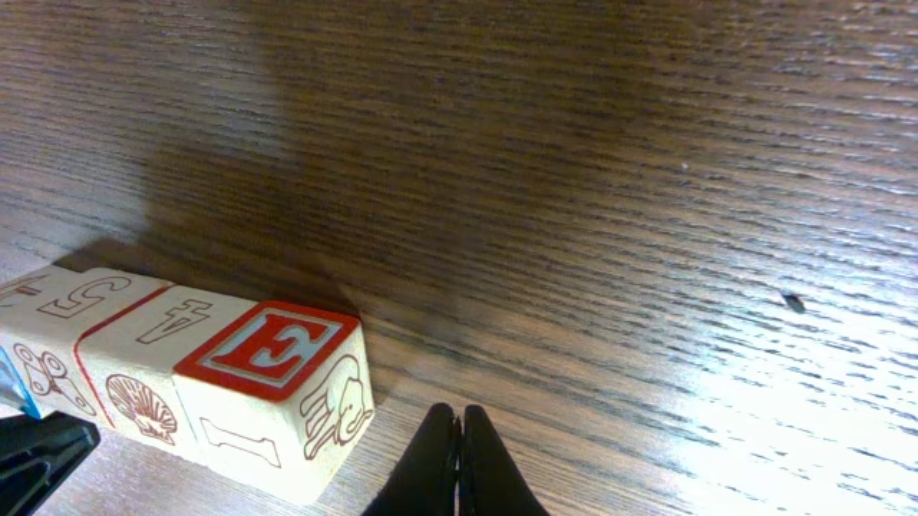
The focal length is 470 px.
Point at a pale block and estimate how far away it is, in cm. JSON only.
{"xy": [273, 381], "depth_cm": 9.3}
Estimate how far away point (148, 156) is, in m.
0.116
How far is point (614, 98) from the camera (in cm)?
7.3
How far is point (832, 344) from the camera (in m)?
0.077
